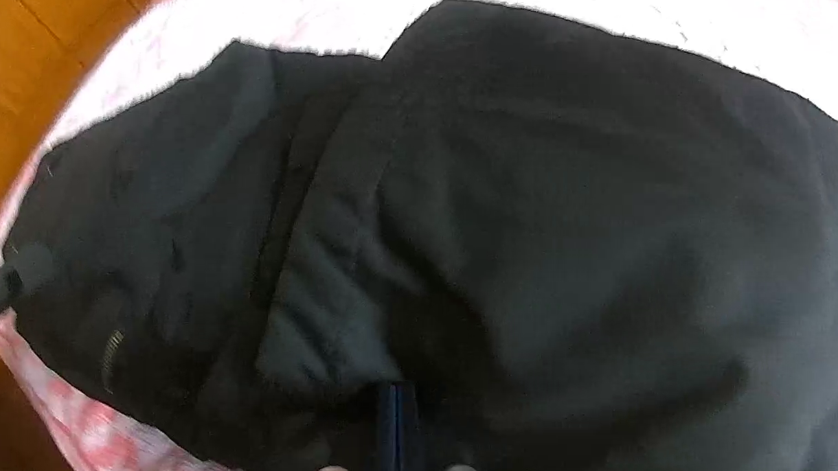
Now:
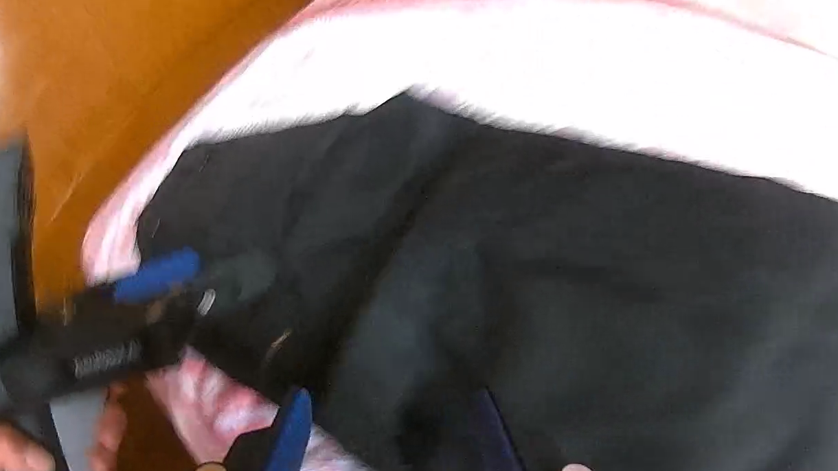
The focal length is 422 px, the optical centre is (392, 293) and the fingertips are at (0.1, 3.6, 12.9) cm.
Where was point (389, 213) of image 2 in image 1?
[217, 176]
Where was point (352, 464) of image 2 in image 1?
[207, 468]
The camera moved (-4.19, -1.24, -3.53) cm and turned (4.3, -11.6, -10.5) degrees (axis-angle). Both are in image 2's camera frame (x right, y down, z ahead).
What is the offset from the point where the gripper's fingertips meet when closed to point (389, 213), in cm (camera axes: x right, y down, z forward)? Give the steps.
Match in image 1: (217, 176)
Lens distortion: too large to triangulate
Estimated depth ≈ 27.6 cm
Right of the camera = (x − centre x) × depth ÷ focal length = (389 − 392) × 27.6 ÷ 422 = -0.2 cm
Down from the camera = (y − centre y) × depth ÷ focal length = (213 − 293) × 27.6 ÷ 422 = -5.2 cm
Offset = (right, down, depth) − fingertips = (-0.2, -5.2, 27.6) − (0.1, 3.6, 12.9) = (-0.3, -8.8, 14.7) cm
Would the fingertips close on that exact spot? no
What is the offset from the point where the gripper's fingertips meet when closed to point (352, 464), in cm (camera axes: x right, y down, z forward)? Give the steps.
Match in image 1: (207, 468)
Lens distortion: too large to triangulate
Estimated depth ≈ 22.9 cm
Right of the camera ≈ -2.3 cm
Down from the camera ≈ 9.9 cm
Offset = (right, down, depth) − fingertips = (-2.3, 9.9, 22.9) − (0.1, 3.6, 12.9) = (-2.4, 6.3, 10.0) cm
Would the fingertips close on that exact spot? no
